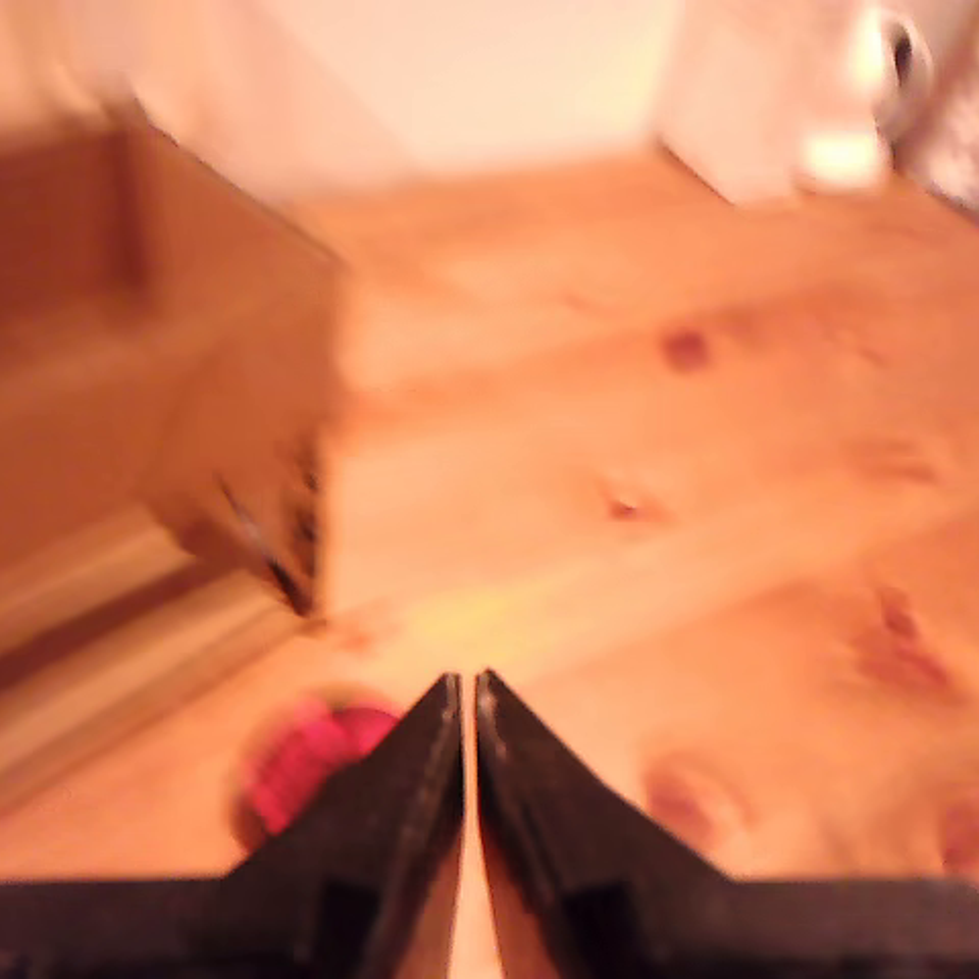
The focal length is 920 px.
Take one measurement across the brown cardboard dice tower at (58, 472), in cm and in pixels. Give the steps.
True size ≈ 21.1 cm
Edges: (58, 133), (58, 769)
Size in pixels = 769 − 133 = 636 px
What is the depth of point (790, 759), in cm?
35.5
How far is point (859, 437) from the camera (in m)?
0.49
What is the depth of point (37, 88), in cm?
35.4
